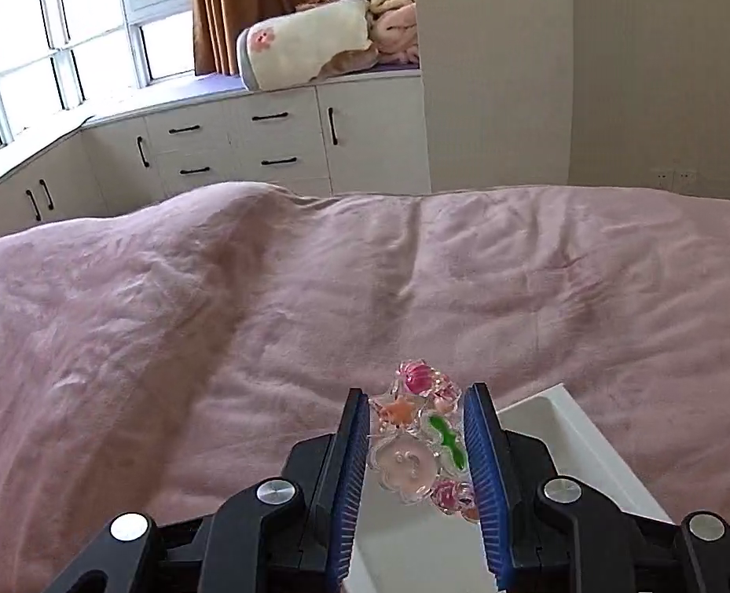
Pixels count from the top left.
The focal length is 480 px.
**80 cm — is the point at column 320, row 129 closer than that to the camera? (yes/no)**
no

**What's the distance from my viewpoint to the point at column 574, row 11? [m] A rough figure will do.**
Depth: 0.95 m.

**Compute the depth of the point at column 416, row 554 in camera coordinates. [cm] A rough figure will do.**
Depth: 33 cm.

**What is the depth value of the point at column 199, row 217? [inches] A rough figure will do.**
Approximately 27 in.

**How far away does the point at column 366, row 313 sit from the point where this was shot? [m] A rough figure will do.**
Depth: 0.54 m.

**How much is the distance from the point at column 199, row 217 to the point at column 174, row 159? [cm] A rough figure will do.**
Around 123 cm, point to point.

